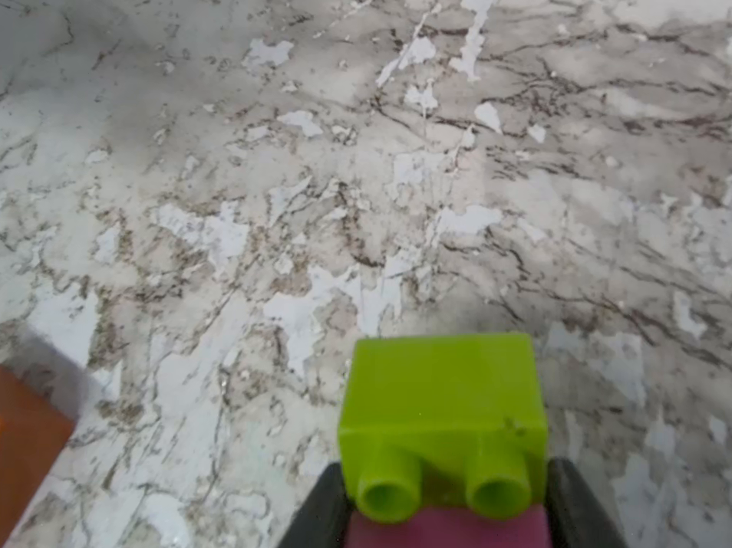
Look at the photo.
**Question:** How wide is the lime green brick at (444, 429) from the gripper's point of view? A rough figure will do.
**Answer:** around 0.03 m

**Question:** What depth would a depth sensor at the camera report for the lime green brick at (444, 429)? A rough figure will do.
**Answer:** around 0.07 m

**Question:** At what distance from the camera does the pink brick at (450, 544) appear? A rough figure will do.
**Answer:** around 0.07 m

